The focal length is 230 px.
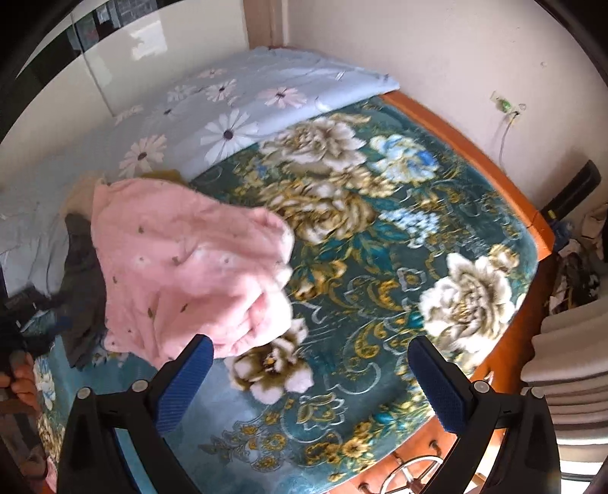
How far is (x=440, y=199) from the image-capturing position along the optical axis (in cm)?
48.4

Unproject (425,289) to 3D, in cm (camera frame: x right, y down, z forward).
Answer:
(22.5, 4.2, 40.6)

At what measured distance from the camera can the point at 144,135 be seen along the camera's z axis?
0.567 metres

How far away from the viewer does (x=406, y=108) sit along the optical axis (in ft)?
2.117

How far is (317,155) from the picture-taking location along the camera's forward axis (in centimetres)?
54.6

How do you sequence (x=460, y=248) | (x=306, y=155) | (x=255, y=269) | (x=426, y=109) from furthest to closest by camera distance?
(x=426, y=109) > (x=306, y=155) > (x=460, y=248) > (x=255, y=269)

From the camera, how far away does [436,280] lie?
41.2cm

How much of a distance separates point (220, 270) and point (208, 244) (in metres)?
0.049

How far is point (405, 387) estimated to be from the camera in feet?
1.132

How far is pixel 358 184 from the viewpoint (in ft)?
1.663

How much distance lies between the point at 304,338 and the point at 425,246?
0.991ft

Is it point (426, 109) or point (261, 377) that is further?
point (426, 109)

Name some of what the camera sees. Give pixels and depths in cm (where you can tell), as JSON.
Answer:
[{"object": "light blue daisy-print sheet", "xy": [235, 110], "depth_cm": 54.9}, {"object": "pink garment", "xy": [182, 262], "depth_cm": 33.1}, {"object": "dark garment", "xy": [81, 274]}]

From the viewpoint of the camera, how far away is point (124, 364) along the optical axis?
363 millimetres

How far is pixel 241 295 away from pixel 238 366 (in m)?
0.153

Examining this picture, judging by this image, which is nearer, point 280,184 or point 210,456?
point 210,456

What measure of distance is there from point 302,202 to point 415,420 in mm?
488

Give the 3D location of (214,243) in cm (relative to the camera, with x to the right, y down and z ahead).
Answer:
(-13.8, -3.6, 33.0)
